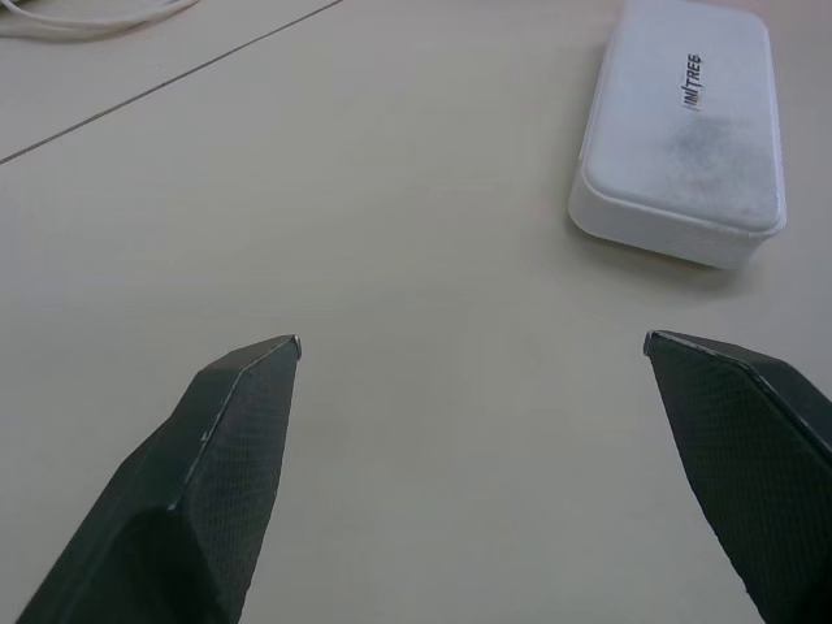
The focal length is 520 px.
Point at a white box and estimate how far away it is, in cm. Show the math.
Location: (683, 128)
Endpoints: (592, 106), (780, 152)
Size in the image = sqrt((780 - 592)**2 + (152 - 106)**2) = 194 px
Physical size ~ 7.8 cm
Depth = focal length * physical size / size in the image = 520 * 7.8 / 194 = 20.9 cm
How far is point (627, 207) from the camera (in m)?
0.200
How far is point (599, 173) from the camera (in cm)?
20.1
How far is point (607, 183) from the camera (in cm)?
19.9
